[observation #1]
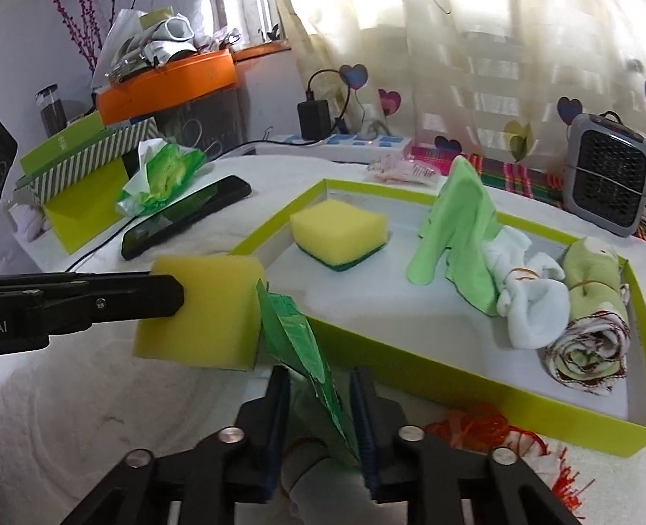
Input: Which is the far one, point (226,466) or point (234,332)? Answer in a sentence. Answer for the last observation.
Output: It's point (234,332).
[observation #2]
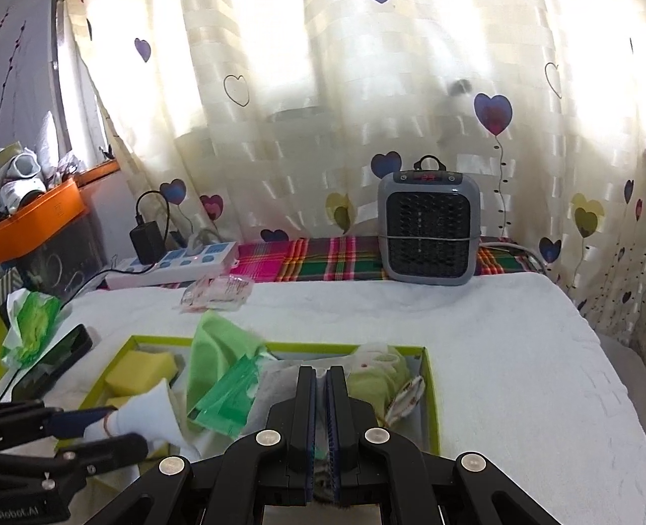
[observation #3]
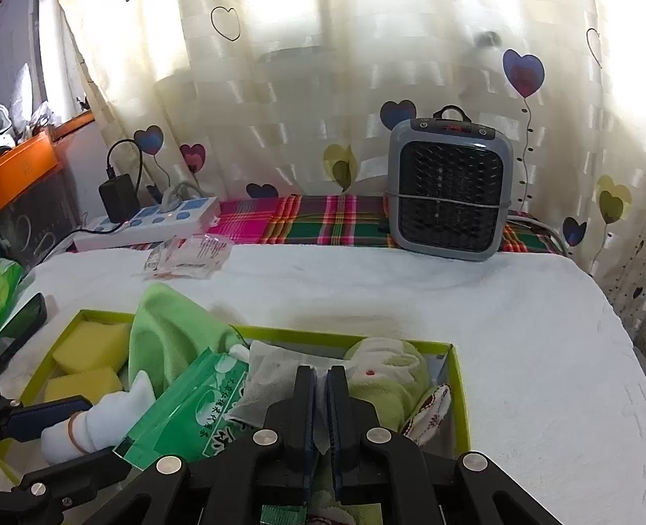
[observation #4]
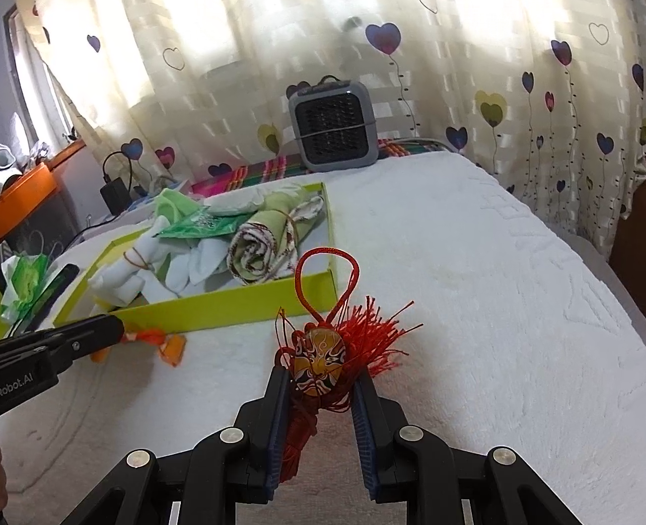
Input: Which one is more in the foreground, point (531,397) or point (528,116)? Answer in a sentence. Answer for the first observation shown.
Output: Point (531,397) is closer to the camera.
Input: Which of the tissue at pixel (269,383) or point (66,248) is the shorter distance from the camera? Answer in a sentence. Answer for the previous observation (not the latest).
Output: The tissue at pixel (269,383) is closer to the camera.
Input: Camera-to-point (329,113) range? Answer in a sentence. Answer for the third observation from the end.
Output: Its depth is about 41.6 cm.
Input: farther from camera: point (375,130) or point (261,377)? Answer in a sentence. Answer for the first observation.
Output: Point (375,130), it's more distant.
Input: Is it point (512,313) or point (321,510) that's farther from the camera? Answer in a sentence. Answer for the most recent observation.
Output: The more distant is point (512,313).
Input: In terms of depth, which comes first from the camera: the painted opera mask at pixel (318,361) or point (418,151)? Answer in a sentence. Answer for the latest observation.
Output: I'd say the painted opera mask at pixel (318,361).
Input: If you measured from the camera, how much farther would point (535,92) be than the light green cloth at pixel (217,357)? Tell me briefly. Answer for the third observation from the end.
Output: Looks like 10.7 cm.
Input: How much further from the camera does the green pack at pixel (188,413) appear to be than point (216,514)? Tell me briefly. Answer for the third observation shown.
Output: 6.1 cm.
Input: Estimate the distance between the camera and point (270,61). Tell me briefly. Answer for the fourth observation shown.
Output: 45.1 cm, roughly.
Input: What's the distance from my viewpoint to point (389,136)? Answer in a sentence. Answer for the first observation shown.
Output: It's about 50.9 cm away.
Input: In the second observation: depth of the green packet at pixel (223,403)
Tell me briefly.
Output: Roughly 15.6 cm from the viewpoint.
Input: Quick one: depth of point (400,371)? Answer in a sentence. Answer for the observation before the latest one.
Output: I'd say 13.0 cm.
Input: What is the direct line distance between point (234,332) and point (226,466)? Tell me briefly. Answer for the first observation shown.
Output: Looks like 5.9 cm.
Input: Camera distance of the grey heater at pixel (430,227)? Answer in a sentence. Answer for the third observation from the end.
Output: It's about 32.4 cm away.
